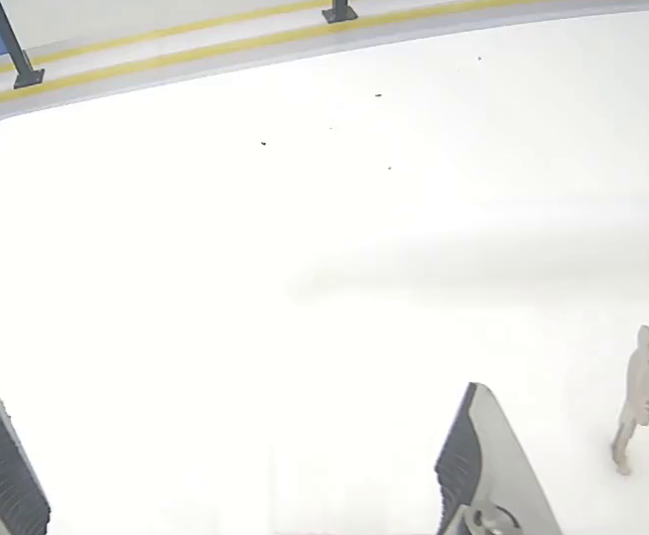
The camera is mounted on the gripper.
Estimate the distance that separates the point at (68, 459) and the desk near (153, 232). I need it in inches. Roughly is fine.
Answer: About 5 in.
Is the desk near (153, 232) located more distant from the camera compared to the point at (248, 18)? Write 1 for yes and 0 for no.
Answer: 0
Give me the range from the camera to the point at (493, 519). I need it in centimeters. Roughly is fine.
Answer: 8 cm or so.
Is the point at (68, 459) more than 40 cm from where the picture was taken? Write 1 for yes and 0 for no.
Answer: 0
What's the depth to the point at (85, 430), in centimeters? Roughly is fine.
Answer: Looks like 17 cm.
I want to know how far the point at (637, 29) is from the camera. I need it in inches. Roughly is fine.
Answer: 16 in from the camera.
